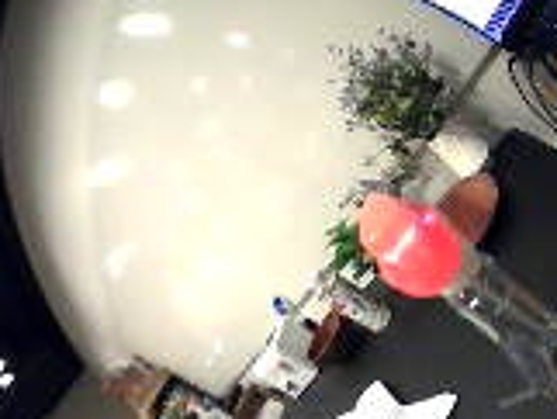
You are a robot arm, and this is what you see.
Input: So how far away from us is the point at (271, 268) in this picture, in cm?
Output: Approximately 107.0cm.
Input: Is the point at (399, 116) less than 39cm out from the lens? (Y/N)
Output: N.
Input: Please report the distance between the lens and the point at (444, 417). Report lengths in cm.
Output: Approximately 23.4cm.
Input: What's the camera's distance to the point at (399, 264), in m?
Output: Approximately 0.092m.
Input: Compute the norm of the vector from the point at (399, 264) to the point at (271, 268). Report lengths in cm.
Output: Approximately 100.6cm.
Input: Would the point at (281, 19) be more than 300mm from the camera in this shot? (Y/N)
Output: Y.
